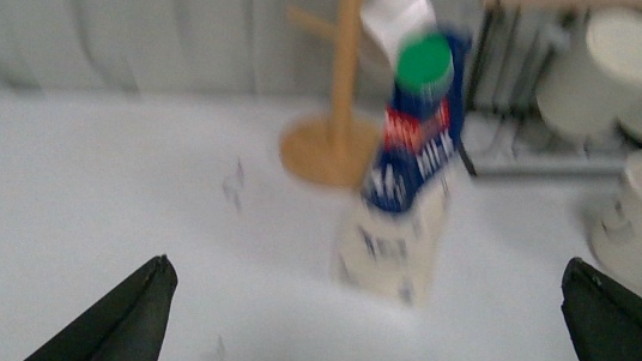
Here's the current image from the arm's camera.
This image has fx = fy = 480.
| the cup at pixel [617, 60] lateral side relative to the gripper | right |
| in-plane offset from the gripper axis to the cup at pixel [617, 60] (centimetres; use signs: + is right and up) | 25, -6 |
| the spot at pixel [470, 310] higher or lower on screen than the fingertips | lower |
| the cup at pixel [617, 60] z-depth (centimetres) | 40 |
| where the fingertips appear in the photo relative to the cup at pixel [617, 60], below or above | below |
